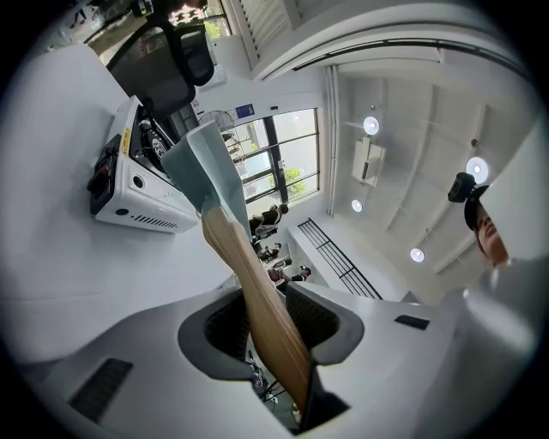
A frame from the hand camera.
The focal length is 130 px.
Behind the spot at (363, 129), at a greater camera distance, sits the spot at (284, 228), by 2.45m.
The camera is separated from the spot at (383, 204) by 3.55m.
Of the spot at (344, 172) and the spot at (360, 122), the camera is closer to the spot at (360, 122).
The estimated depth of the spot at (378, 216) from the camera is 3.89m.
